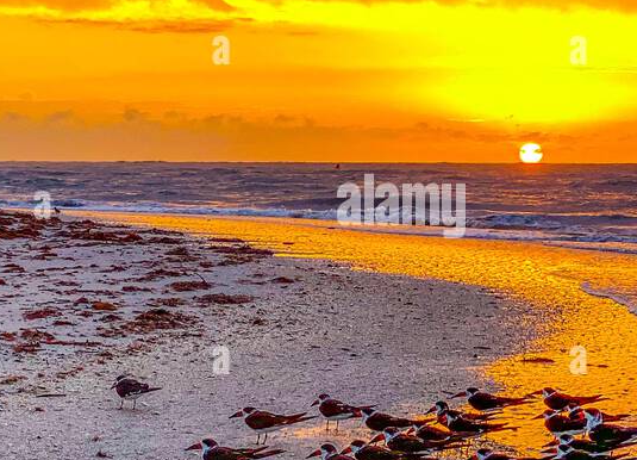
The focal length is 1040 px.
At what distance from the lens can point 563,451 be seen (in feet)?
39.8

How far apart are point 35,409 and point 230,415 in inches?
109

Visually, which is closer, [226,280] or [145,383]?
[145,383]

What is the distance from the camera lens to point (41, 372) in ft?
57.3

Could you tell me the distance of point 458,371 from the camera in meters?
18.5

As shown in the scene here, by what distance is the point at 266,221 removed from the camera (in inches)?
2587

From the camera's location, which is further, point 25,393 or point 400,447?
point 25,393

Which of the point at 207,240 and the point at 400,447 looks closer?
the point at 400,447

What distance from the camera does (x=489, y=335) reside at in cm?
2221

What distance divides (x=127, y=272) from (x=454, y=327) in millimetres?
11768

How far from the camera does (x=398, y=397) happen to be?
16.5 m

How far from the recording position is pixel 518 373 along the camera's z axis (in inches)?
718

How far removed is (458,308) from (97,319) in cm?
897

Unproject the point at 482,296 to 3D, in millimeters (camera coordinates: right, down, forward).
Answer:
(4558, 1836, 28465)

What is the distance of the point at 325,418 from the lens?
15134 mm

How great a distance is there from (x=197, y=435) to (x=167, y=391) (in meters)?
2.66

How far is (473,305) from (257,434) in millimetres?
13234

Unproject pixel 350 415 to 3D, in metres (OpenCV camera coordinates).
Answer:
(0.47, 2.65, 14.79)

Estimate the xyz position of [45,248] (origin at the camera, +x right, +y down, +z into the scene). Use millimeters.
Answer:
(-9236, 656, 36292)

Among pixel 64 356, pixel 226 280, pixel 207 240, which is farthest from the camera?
pixel 207 240

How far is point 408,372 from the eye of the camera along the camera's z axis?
725 inches

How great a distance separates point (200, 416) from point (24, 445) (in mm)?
2667

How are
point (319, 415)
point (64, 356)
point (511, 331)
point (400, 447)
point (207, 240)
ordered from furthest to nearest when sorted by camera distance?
point (207, 240), point (511, 331), point (64, 356), point (319, 415), point (400, 447)
